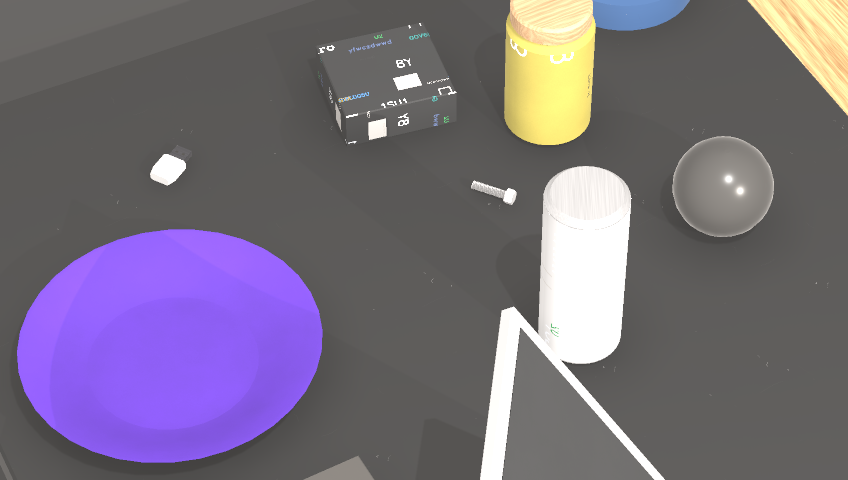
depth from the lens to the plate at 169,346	1.55 meters
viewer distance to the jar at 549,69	1.61 meters
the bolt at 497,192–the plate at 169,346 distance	0.25 meters
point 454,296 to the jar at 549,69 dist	0.17 meters
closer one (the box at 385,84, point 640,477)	point 640,477
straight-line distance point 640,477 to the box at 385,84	0.41 meters
